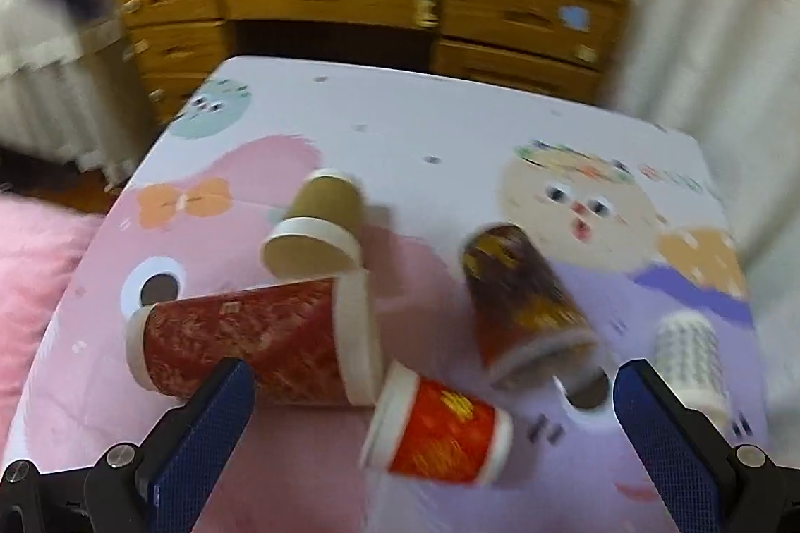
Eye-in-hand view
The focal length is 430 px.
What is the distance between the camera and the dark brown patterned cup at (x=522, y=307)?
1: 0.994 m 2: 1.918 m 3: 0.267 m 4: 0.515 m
3
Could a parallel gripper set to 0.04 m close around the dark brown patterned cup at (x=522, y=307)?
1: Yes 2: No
2
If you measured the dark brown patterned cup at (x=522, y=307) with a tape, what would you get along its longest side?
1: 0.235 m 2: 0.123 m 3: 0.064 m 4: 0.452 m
2
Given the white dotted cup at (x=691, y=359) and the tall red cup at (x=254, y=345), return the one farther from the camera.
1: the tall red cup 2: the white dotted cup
2
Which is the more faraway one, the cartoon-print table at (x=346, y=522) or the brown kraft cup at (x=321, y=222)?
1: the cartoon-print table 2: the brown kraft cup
2
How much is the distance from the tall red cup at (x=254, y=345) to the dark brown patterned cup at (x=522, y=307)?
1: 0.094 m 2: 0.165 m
2
